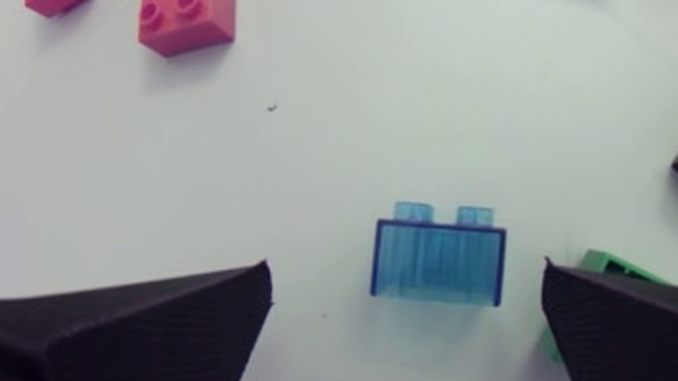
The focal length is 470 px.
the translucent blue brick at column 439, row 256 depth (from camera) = 4.2 inches.
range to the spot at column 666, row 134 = 4.8 inches.
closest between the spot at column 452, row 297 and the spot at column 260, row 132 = The spot at column 452, row 297.
